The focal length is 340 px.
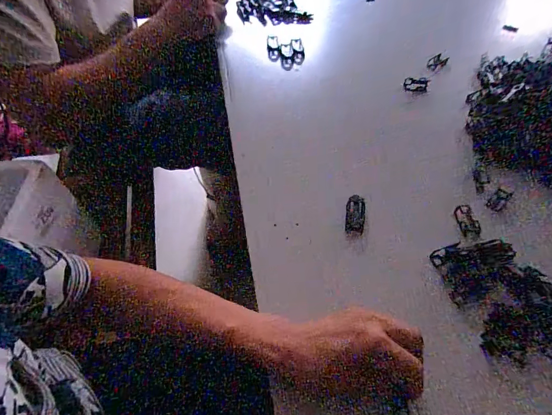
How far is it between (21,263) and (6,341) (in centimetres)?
5.6

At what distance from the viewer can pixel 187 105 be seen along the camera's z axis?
690mm

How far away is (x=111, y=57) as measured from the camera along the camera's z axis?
590 mm

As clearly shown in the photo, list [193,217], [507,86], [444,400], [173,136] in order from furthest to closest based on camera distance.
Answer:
[193,217]
[173,136]
[507,86]
[444,400]

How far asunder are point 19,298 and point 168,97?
506 mm

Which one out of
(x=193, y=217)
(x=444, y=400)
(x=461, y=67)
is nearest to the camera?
(x=444, y=400)

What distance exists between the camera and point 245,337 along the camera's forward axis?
298 millimetres

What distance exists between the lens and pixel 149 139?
70.7 cm

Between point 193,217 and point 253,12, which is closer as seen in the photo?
point 253,12

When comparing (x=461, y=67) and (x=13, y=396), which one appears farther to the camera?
(x=461, y=67)

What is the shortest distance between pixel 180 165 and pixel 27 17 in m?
0.37

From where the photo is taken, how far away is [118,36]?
0.61 meters

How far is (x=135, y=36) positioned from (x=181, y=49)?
81mm

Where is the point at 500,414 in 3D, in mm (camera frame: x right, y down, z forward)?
(206, 191, 310)

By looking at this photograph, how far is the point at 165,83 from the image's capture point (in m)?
0.65

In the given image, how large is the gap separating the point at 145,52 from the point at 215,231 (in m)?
0.57

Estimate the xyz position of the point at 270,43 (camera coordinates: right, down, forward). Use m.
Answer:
(-0.011, -0.324, 0.665)

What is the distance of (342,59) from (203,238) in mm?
792

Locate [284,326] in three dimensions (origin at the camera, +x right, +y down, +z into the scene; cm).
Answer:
(0.8, 10.8, 30.7)

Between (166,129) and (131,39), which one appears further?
(166,129)

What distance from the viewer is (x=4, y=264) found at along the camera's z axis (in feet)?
0.80

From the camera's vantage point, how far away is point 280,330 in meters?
0.30

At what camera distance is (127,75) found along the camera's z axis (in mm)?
617
